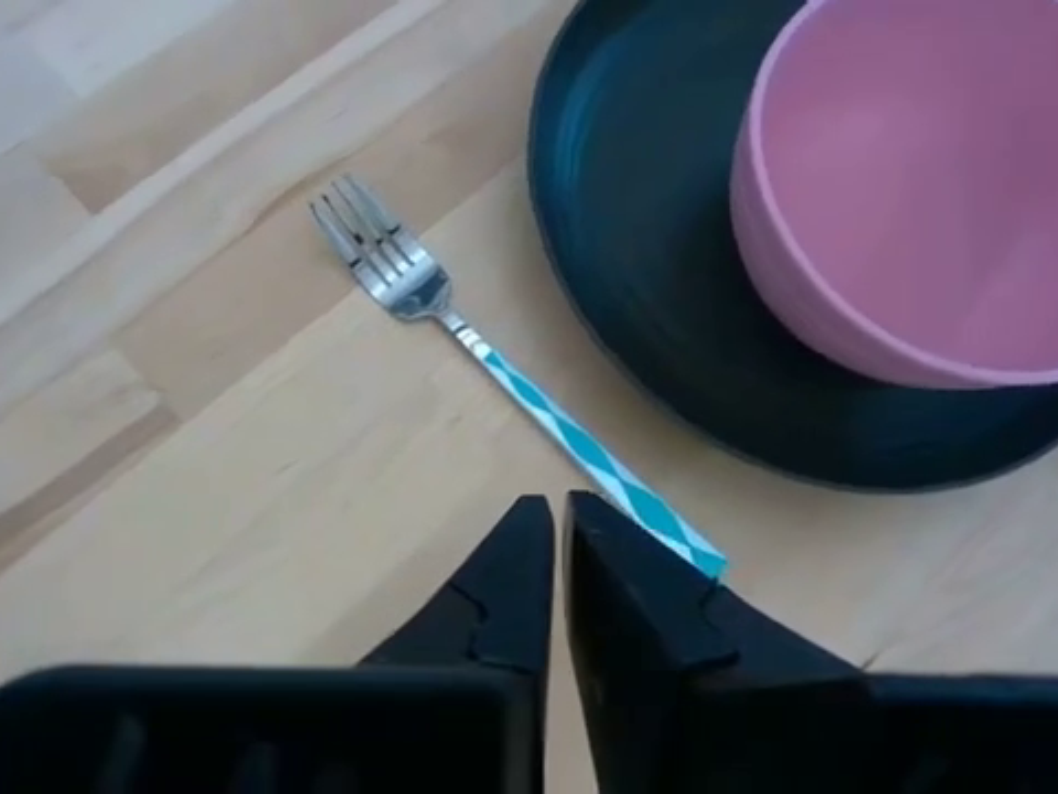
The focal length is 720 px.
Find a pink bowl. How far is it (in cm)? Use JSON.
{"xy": [953, 184], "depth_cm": 28.5}
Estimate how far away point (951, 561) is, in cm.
27.7
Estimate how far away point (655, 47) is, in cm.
30.6
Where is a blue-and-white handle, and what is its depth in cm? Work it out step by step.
Position in the image: (580, 451)
Edge pixels: (446, 327), (719, 574)
Span in pixels = sqrt((719 - 446)^2 + (574 - 327)^2) = 368 px
Real span ≈ 14.1 cm
Distance from the camera = focal length * real span / span in pixels = 720 * 14.1 / 368 = 27.6 cm
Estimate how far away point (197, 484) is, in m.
0.27
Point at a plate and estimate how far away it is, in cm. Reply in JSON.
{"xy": [653, 58], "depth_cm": 30.6}
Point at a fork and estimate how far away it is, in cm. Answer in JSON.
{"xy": [393, 265], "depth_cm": 28.8}
